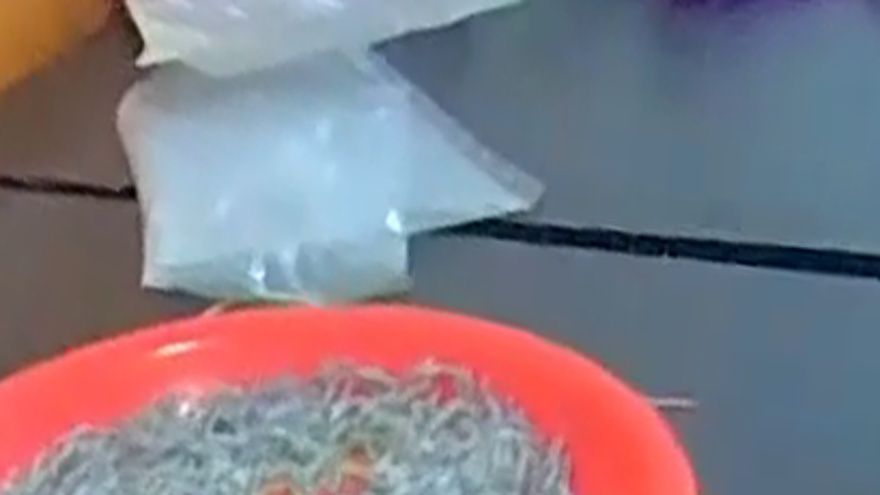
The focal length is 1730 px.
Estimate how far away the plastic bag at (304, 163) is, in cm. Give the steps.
Edges: (138, 206), (540, 185)
Real size ≈ 16.1 cm
Apparent size = √((540 - 138)² + (206 - 185)²) = 403 px
Distance = focal length × real size / apparent size = 1730 × 16.1 / 403 = 69.1 cm
